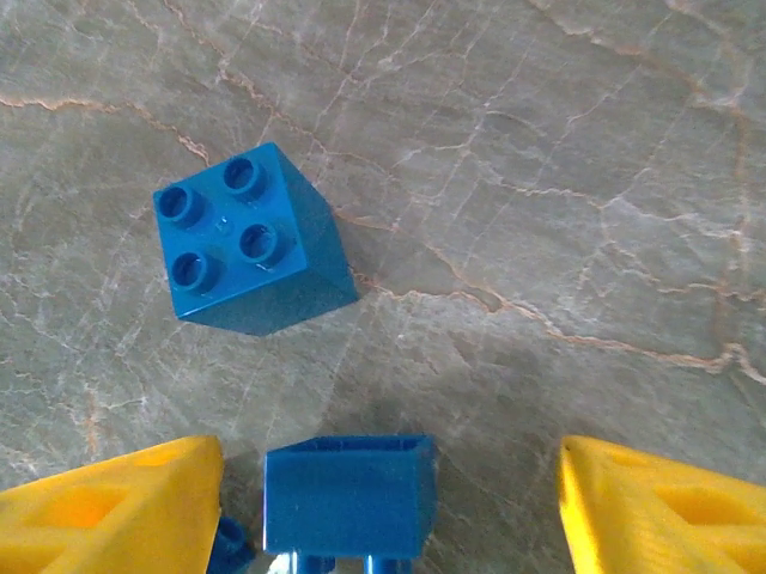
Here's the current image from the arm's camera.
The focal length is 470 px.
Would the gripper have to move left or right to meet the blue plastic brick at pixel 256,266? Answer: Easy: left.
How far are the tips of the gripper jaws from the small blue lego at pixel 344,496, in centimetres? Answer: 1.1 cm in a straight line.
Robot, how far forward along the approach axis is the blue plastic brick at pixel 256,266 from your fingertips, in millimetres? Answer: 18 mm in the pointing direction.
